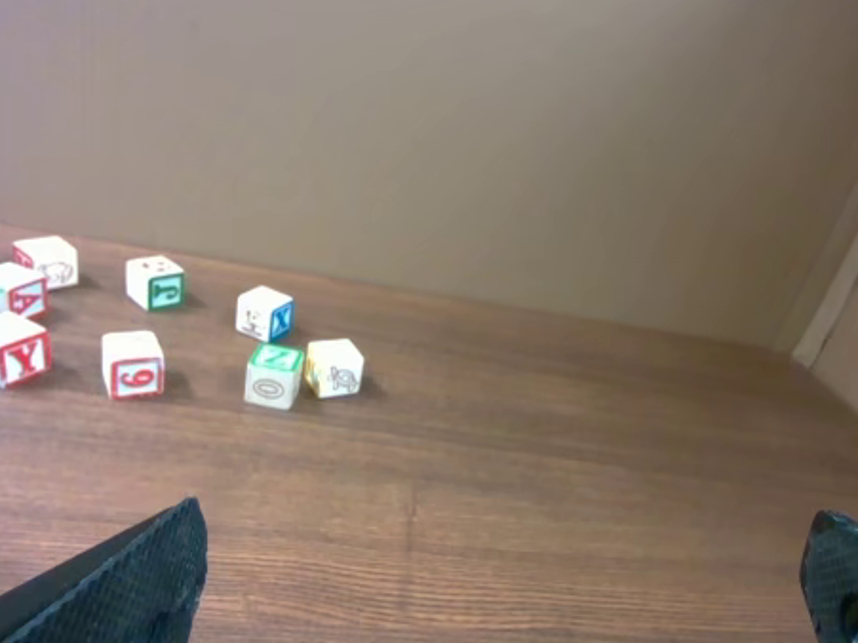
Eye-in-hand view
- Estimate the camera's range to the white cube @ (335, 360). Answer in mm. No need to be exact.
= 428
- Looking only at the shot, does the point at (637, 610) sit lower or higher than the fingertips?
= lower
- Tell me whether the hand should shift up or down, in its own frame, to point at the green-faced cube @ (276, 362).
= down
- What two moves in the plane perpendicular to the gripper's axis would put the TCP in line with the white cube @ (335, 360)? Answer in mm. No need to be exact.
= 120 to the left and 136 down
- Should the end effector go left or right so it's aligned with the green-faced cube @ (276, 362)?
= left
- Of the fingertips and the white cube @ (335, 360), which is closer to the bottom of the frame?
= the fingertips
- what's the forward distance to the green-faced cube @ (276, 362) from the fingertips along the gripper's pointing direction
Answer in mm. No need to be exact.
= 281
